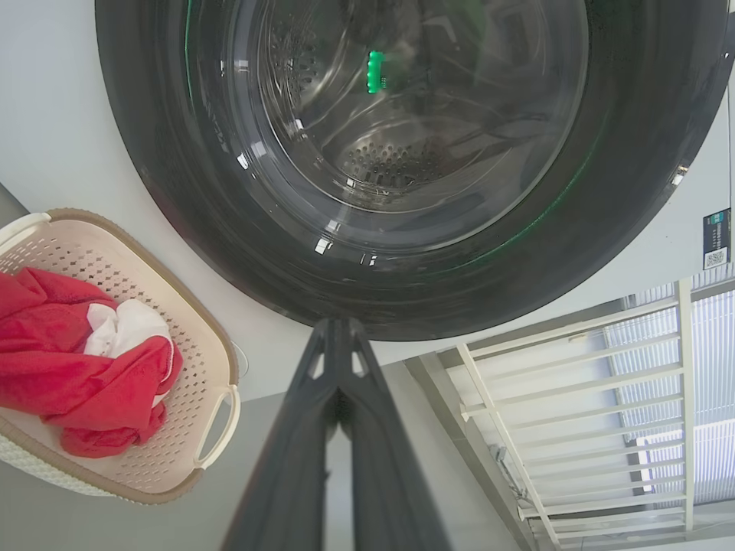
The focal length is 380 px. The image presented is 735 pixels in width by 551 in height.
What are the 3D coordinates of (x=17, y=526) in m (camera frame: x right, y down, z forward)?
(-0.375, 0.270, 0.338)

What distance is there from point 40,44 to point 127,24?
10.6 cm

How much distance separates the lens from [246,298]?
0.472m

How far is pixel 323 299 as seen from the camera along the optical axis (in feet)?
1.411

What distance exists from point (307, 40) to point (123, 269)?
338 mm

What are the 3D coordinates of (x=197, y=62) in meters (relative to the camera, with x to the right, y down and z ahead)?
(-0.153, -0.193, 0.327)

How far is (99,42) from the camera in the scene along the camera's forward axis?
11.67 inches

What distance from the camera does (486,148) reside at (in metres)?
0.377

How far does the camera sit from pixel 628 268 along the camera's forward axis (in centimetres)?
37.9

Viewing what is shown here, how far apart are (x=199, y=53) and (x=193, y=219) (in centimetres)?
15.9

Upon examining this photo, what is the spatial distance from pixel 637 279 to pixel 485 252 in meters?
0.148

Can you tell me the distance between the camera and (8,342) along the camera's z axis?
1.077ft

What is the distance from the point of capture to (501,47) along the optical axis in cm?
32.7

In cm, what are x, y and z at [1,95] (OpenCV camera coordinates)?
(-37.6, -18.8, 34.3)

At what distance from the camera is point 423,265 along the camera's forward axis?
1.388 feet

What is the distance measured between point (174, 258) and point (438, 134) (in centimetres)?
34.0

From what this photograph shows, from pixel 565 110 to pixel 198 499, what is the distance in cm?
70.1

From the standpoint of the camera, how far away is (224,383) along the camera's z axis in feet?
1.694
